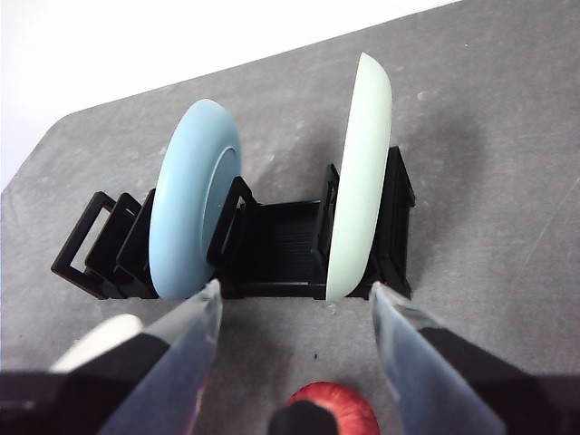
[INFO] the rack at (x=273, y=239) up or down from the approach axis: down
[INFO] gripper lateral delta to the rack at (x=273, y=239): left: 2.7 centimeters
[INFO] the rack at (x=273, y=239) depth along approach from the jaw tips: 31.7 centimeters
